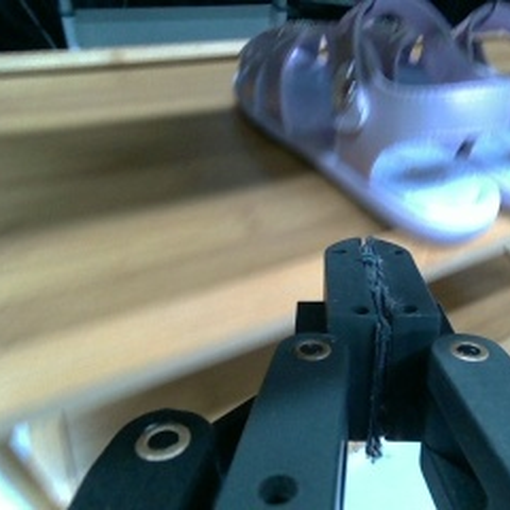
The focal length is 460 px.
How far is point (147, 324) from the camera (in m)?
0.143
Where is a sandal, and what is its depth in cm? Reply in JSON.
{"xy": [364, 90], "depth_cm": 17.5}
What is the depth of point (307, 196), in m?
0.208
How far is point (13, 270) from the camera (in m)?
0.153
